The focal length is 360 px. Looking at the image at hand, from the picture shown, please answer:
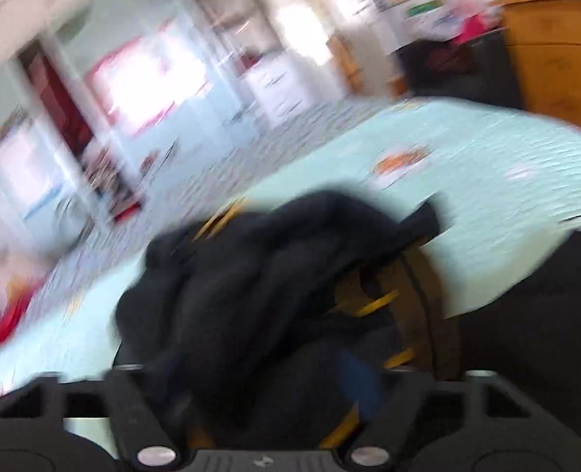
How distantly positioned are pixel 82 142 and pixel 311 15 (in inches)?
85.17

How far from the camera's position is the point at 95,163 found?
2.38 meters

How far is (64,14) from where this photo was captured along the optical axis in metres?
1.87

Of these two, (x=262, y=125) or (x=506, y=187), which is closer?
(x=506, y=187)

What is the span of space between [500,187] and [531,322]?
0.840 ft

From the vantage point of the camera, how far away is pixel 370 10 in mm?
2263

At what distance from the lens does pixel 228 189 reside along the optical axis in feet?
3.72

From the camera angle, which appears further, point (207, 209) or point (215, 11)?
point (215, 11)

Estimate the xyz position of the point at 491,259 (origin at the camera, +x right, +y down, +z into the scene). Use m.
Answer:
(0.219, 0.021, 0.350)

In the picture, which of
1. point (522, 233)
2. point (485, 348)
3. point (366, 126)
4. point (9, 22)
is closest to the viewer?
point (485, 348)

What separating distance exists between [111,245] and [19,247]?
1668 mm

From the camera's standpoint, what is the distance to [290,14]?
2721 millimetres

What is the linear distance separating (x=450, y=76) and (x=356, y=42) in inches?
62.64

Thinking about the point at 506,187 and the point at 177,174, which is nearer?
the point at 506,187

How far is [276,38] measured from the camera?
2735 mm

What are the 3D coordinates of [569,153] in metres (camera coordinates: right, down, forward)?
(0.429, -0.137, 0.425)

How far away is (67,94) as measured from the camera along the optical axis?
2.13m

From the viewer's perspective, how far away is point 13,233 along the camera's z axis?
226.9cm

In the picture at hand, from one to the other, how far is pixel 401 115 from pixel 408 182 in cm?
41.6

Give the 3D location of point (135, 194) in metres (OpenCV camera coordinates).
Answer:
(-1.138, -0.320, 2.504)

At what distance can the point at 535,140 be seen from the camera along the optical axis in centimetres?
49.9

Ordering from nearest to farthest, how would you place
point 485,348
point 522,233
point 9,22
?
point 485,348 → point 522,233 → point 9,22

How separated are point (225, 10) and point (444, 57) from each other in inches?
72.73
